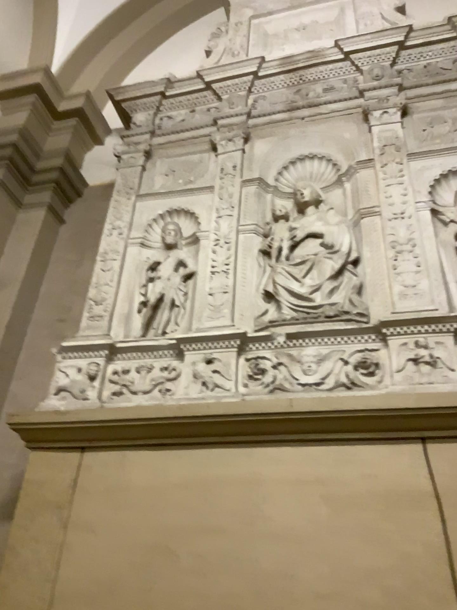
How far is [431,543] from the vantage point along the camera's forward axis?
1.47 metres

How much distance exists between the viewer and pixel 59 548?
173cm

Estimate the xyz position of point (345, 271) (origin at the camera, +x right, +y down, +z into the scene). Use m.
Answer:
(0.48, -0.13, 2.12)

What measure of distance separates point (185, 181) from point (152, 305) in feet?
2.54

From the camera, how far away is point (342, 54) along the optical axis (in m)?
2.81

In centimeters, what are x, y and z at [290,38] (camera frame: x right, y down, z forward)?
(37, -160, 310)

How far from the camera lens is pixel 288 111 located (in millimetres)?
2793

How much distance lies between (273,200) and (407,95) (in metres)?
0.89

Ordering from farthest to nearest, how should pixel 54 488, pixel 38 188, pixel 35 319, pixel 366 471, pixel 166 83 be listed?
pixel 166 83 → pixel 38 188 → pixel 35 319 → pixel 54 488 → pixel 366 471

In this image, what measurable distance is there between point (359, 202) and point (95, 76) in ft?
7.48

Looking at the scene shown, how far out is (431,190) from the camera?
2.25 m

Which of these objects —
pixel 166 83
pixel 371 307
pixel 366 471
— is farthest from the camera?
pixel 166 83

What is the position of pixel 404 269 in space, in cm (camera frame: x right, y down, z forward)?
(70, -14, 204)

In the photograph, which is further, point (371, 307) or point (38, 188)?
point (38, 188)

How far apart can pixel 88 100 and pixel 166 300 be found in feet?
5.47

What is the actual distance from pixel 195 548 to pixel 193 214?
1544mm

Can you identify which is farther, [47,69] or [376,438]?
[47,69]

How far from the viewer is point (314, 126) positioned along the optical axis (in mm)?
2697

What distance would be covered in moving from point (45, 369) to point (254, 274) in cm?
111

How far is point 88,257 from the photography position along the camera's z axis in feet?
9.22

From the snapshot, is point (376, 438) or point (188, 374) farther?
point (188, 374)

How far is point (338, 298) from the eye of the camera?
6.73 feet

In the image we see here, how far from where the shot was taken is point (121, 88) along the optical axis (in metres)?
3.18
